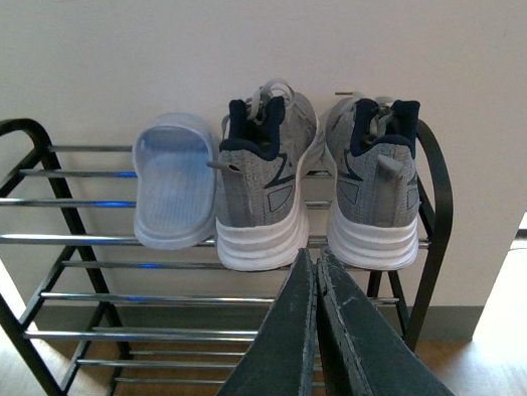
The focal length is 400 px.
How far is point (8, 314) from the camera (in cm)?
48.5
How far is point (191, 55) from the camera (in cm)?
47.2
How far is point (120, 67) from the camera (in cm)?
48.0
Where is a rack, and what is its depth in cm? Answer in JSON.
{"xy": [134, 354], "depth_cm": 81.4}
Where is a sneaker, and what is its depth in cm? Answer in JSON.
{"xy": [368, 155], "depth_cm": 29.8}
